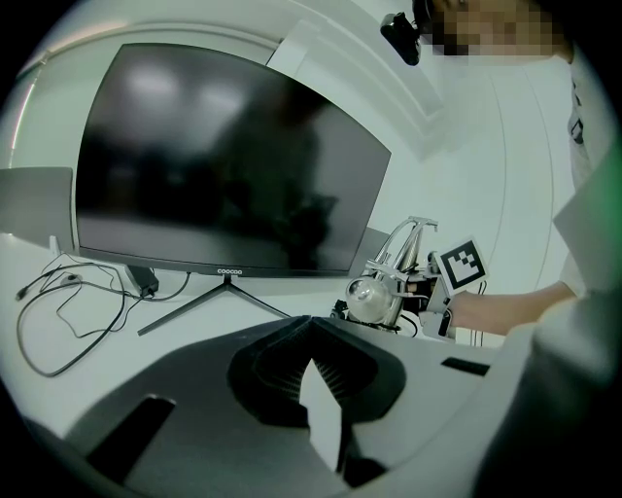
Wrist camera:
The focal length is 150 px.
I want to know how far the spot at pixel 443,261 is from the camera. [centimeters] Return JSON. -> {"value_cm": 16.0}
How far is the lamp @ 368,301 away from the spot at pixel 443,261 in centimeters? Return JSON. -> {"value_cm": 12.2}
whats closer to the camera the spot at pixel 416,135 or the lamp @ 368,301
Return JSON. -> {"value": "lamp @ 368,301"}
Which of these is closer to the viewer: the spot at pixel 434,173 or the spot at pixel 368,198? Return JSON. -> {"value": "spot at pixel 368,198"}
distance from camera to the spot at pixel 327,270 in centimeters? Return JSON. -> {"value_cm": 35.9}
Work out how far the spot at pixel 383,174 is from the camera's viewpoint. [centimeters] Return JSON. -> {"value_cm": 32.6}
